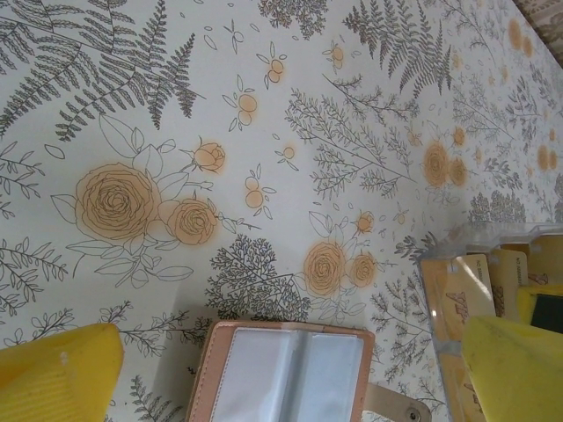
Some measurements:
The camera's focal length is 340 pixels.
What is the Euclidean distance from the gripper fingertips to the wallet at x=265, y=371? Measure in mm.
147 millimeters
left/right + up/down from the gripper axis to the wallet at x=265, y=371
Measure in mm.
left: 15 millimeters, then down: 119 millimeters
